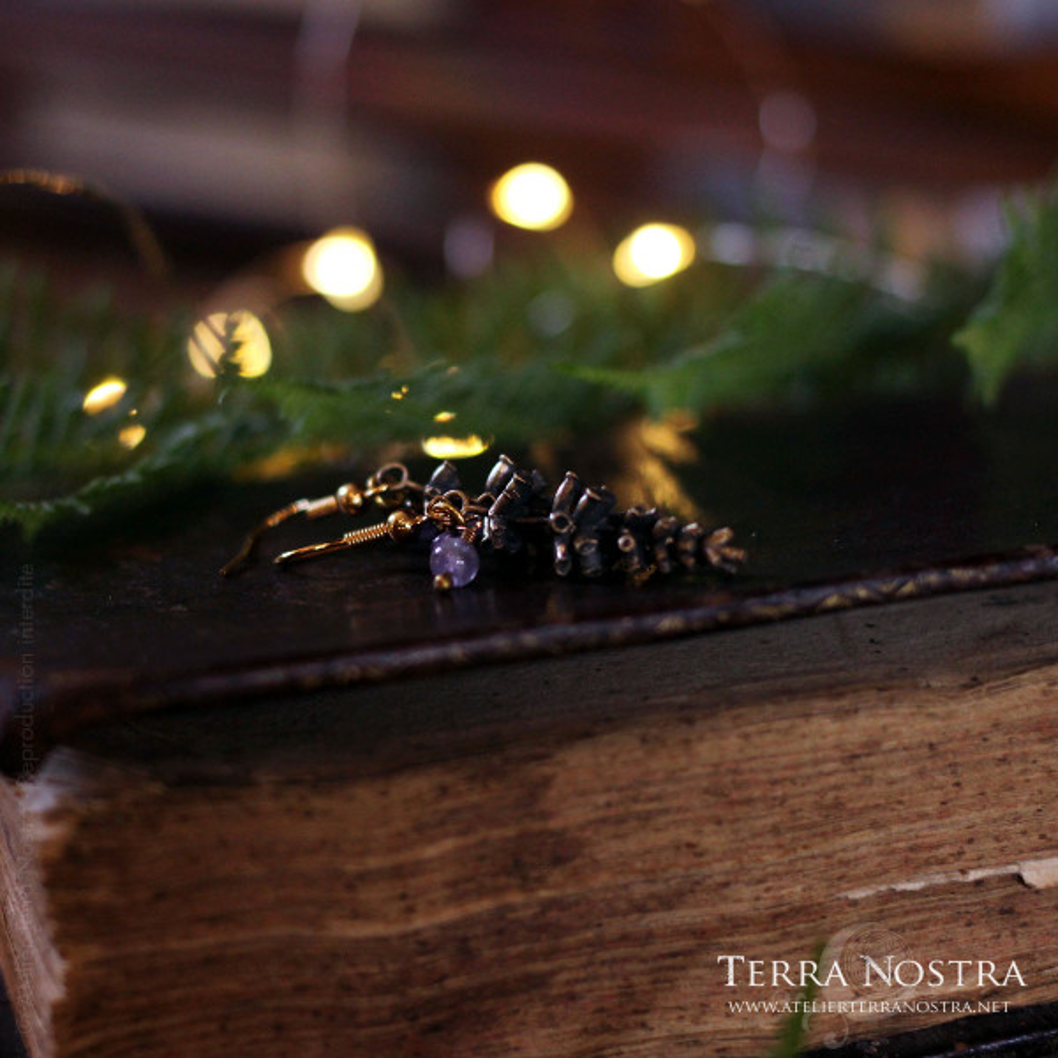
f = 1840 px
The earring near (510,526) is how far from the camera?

19 centimeters

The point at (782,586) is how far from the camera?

18 centimeters

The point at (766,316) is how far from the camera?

25 centimeters

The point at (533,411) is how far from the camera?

24 centimeters

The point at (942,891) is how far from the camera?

19 centimeters

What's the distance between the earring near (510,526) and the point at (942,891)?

6 centimeters

